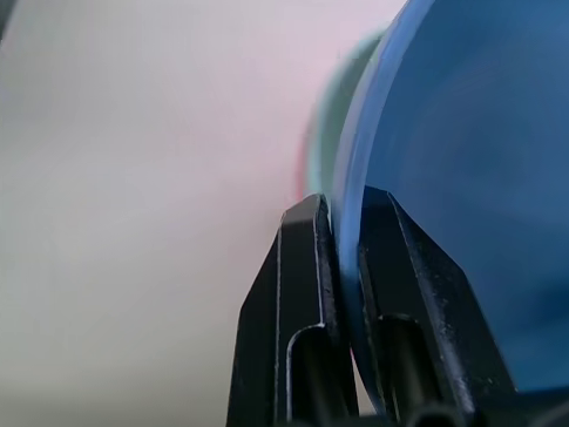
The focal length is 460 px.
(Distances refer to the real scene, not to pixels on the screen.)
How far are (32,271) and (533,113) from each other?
0.659 feet

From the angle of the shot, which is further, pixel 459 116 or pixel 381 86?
pixel 459 116

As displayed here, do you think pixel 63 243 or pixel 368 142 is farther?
pixel 63 243

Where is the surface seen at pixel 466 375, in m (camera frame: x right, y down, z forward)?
(0.022, 0.020, 0.057)

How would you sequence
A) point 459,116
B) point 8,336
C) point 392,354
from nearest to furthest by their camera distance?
point 392,354, point 459,116, point 8,336

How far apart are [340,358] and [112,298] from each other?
0.541ft

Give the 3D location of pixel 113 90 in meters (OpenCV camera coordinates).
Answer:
(-0.082, -0.059, 0.220)

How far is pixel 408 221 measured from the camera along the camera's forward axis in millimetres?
75

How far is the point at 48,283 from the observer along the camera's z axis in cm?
20.3

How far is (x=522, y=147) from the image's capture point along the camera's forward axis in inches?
4.85

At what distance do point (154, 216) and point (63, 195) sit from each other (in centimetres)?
4.1

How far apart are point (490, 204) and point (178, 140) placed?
5.62 inches

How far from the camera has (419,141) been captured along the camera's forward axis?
117 millimetres

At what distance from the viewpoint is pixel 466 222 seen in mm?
129

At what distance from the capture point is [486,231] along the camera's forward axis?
13.1 cm

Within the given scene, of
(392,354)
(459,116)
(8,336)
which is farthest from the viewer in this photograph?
(8,336)

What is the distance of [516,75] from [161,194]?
0.15 metres

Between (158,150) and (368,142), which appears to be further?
(158,150)

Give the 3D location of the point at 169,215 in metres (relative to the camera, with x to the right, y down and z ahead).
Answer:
(-0.052, 0.001, 0.213)

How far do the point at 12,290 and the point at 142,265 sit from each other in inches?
2.14

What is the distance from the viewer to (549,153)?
0.13m

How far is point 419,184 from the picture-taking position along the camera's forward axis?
0.12 metres

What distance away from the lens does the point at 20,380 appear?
196mm
